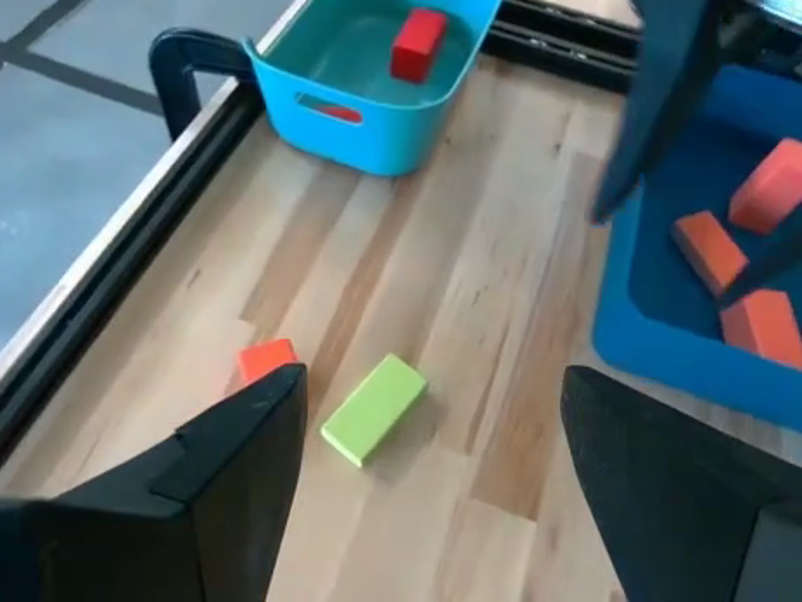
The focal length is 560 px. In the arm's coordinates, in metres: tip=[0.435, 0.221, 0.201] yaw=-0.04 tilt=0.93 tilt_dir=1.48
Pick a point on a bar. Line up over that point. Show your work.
Bar: at (370, 405)
Where the gripper would land: (391, 558)
Gap right in the image ~ -0.012 m
Gap up in the image ~ 0.076 m
Image right, in the arm's axes = (cos(yaw), sin(yaw)) = (cos(-0.04), sin(-0.04)) = (0.999, -0.040)
Image up, in the arm's axes = (-sin(yaw), cos(yaw)) = (0.040, 0.999)
Move = gap right * image right + gap up * image up = -0.012 * (0.999, -0.040) + 0.076 * (0.040, 0.999) = (-0.009, 0.076) m
Goal = tip + move = (0.435, 0.221) + (-0.009, 0.076) = (0.426, 0.297) m
Distance to move = sqrt((-0.009)**2 + 0.076**2) = 0.077 m
Lined up before moving (within 0.02 m)? 0.077 >= 0.02, so no
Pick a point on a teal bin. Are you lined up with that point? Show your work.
Teal bin: at (291, 94)
Where the gripper would land: (391, 558)
Gap right in the image ~ -0.069 m
Gap up in the image ~ 0.265 m
Image right, in the arm's axes = (cos(yaw), sin(yaw)) = (cos(-0.04), sin(-0.04)) = (0.999, -0.040)
Image up, in the arm's axes = (-sin(yaw), cos(yaw)) = (0.040, 0.999)
Move = gap right * image right + gap up * image up = -0.069 * (0.999, -0.040) + 0.265 * (0.040, 0.999) = (-0.058, 0.267) m
Goal = tip + move = (0.435, 0.221) + (-0.058, 0.267) = (0.377, 0.488) m
Distance to move = sqrt((-0.058)**2 + 0.267**2) = 0.273 m
Lined up (within 0.02 m)? 0.273 >= 0.02, so no
